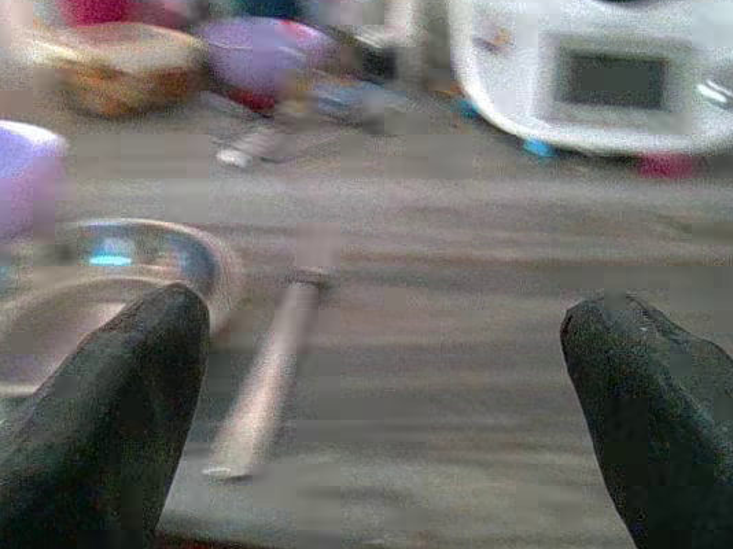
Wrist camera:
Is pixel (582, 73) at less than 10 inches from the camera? no
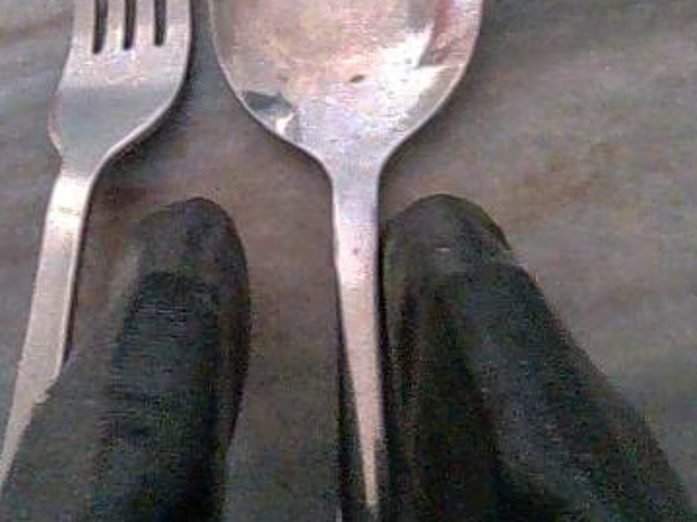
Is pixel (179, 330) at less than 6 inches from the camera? yes
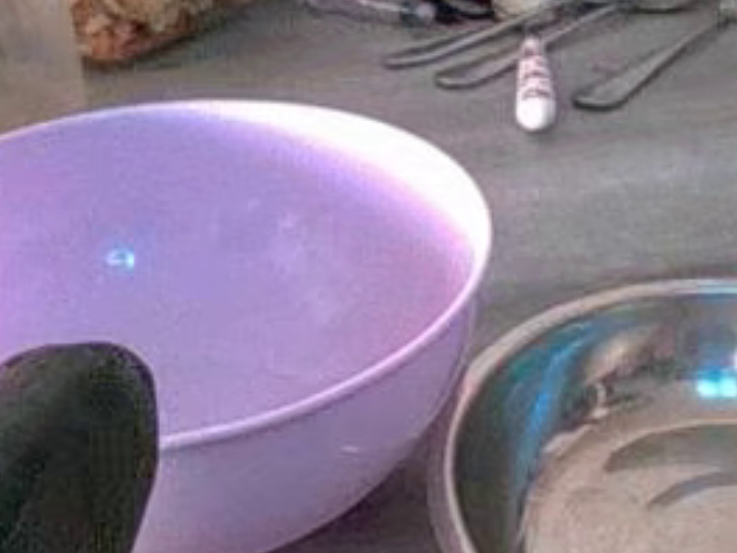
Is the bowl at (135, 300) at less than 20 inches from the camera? yes
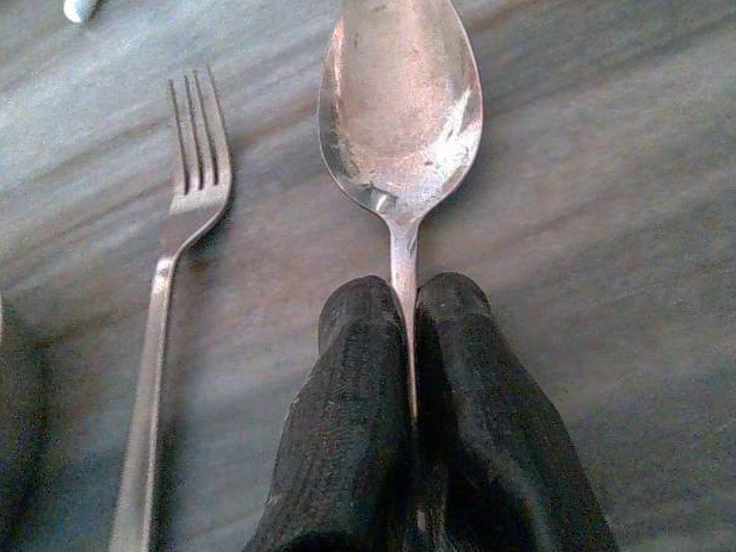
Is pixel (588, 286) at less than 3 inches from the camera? no
